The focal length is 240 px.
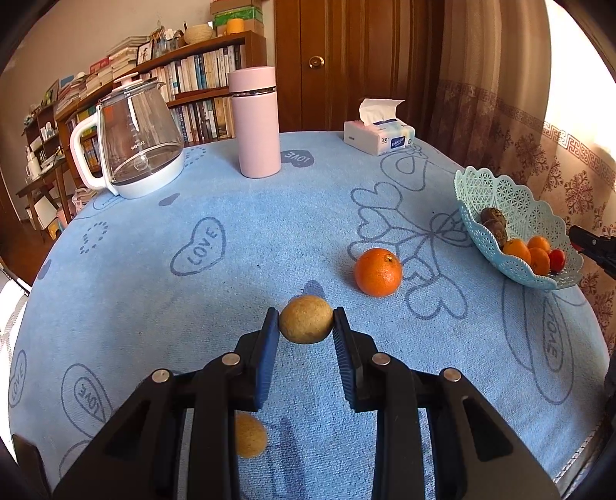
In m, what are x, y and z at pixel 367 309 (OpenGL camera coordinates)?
(0.048, -0.044, -0.179)

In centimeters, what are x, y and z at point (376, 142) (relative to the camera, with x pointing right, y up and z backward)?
(12.7, 19.9, -37.9)

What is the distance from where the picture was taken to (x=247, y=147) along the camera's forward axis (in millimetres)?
301

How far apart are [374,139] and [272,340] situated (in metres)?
0.396

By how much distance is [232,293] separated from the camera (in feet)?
0.620

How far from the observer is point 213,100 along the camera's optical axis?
0.892 m

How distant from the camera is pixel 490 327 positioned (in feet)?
0.508

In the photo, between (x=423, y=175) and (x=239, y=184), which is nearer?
(x=239, y=184)

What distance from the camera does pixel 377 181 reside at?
318mm

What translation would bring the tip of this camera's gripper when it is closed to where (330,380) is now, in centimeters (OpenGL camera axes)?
(1.6, -4.8, -0.8)

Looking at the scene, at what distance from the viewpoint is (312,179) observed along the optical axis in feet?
1.047

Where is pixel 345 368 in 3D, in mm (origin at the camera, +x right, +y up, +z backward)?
(15, -45, -84)

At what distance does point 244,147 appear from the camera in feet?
0.994

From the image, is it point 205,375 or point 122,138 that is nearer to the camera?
point 205,375

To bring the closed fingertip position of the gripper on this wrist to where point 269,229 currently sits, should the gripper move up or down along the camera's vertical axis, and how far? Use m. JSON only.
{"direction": "up", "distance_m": 0.060}

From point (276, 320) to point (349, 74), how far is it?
1.233 metres

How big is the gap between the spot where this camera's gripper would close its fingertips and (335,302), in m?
0.060

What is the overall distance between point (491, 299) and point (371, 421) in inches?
6.42

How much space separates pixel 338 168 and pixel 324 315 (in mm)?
289

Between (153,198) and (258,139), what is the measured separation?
0.179 meters

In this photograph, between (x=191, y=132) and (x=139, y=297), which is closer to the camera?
(x=139, y=297)

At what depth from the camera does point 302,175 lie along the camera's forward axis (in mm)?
330

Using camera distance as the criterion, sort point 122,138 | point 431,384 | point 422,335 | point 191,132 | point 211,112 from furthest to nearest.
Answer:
point 191,132 > point 211,112 > point 122,138 > point 422,335 > point 431,384

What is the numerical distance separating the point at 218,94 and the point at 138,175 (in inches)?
32.52

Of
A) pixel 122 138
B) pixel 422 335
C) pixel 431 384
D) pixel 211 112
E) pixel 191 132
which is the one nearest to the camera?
pixel 431 384

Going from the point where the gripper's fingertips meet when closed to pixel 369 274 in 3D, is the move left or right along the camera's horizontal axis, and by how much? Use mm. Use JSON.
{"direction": "right", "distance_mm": 48}

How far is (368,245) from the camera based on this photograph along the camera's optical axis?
9.01 inches
